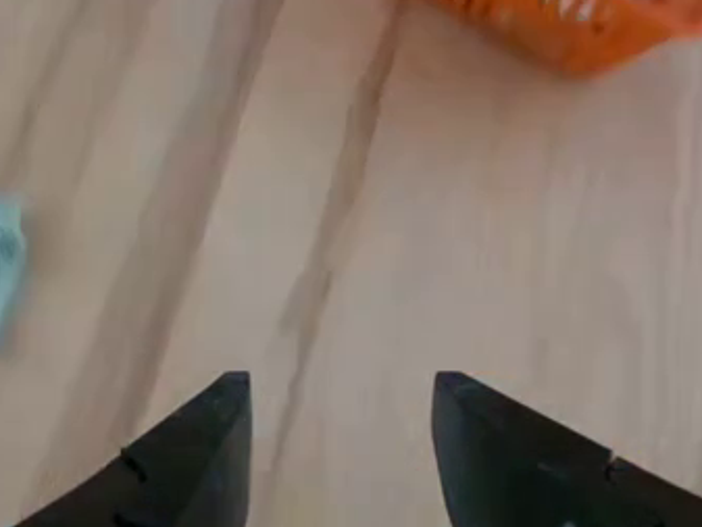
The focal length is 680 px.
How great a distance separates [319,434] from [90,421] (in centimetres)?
7.5

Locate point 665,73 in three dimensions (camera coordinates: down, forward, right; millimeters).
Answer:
(-75, 283, 123)

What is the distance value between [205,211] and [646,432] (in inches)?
6.76

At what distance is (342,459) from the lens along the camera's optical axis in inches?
8.68

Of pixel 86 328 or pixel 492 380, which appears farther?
pixel 492 380

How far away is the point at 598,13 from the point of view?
22.9cm

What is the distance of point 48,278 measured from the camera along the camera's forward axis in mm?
218

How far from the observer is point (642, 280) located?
0.258 meters

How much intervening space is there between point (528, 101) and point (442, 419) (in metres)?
0.195

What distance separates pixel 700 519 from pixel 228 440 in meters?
0.049

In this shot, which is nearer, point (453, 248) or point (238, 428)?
point (238, 428)

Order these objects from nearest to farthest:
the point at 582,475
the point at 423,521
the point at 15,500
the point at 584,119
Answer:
the point at 582,475
the point at 15,500
the point at 423,521
the point at 584,119

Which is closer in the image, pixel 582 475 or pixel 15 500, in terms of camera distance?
pixel 582 475

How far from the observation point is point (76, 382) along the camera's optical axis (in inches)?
8.29

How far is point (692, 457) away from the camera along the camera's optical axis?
0.243 metres

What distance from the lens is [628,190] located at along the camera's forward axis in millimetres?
266

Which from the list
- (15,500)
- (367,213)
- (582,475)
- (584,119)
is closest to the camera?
(582,475)

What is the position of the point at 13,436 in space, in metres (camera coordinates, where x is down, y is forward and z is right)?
(0.056, 0.203, -0.108)

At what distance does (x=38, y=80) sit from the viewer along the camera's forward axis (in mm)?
235

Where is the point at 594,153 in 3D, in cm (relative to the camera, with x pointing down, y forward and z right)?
(-4.1, 26.8, 9.1)

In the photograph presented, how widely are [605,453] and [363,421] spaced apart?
0.496ft

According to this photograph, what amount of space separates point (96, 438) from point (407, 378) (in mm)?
105

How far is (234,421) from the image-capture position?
3.27 inches
